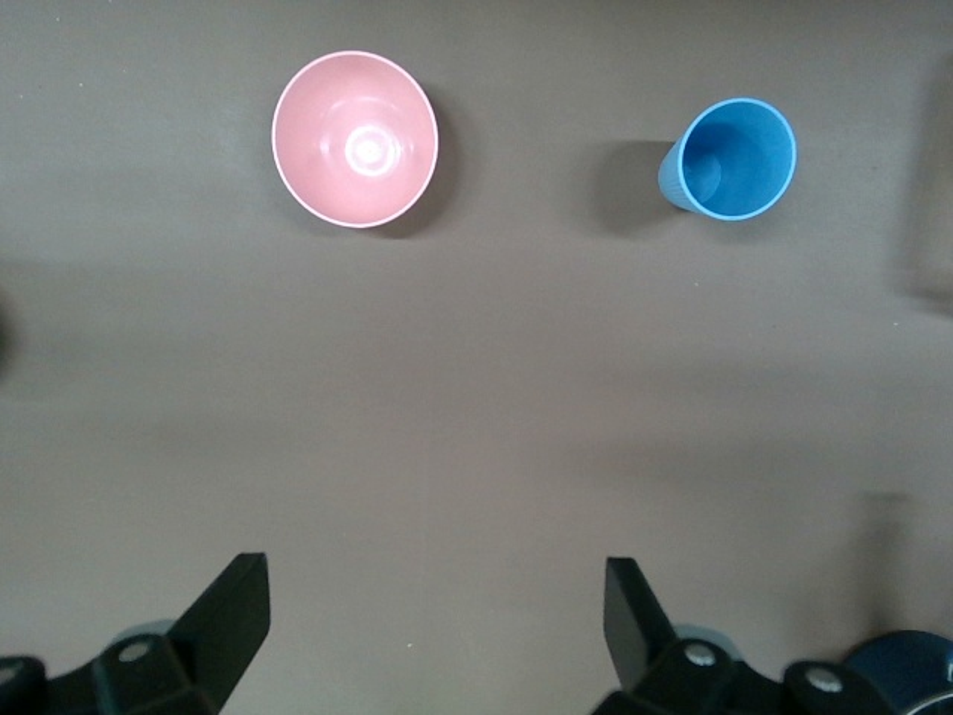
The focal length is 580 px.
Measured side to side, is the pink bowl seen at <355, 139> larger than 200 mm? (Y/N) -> N.
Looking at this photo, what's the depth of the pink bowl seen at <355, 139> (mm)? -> 500
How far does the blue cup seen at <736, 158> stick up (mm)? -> 101
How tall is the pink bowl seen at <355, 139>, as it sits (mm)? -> 47
